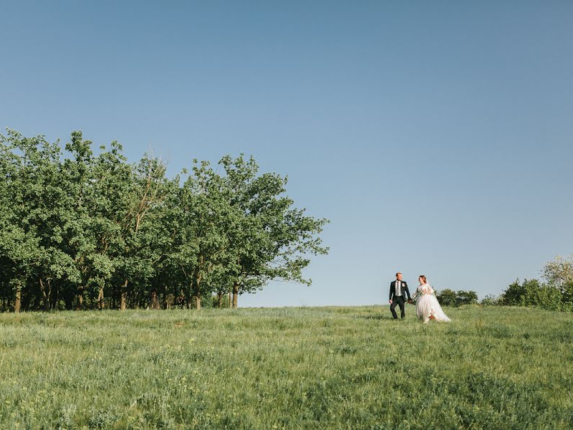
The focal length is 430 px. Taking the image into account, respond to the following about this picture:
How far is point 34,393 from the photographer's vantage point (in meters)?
7.55

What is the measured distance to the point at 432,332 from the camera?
15121mm

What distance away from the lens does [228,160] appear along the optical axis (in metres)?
44.9

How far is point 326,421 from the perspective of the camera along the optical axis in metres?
6.41

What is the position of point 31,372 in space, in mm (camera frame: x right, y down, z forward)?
(-5448, 3364, 9070)

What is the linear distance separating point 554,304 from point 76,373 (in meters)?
37.6

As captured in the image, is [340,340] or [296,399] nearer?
[296,399]

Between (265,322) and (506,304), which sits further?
(506,304)

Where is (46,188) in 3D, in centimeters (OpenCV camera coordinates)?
(-1811, -202, 3198)

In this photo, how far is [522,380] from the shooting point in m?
8.23

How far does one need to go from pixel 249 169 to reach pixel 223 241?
11999mm

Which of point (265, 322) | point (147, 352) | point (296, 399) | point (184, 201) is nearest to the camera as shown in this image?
point (296, 399)

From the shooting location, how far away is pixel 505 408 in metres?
7.08

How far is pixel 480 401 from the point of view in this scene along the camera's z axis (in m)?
7.21

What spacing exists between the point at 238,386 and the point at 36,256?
28590 mm

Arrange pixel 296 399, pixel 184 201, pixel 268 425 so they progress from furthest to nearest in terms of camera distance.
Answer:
pixel 184 201 > pixel 296 399 > pixel 268 425

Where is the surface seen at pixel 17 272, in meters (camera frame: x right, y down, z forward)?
(-24.59, 5.28, 38.73)

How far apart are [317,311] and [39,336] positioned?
56.2ft

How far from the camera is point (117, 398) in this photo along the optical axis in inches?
284

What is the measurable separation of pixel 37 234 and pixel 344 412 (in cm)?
3375

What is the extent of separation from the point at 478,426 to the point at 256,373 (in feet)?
14.0

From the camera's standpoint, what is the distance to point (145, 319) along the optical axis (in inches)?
857
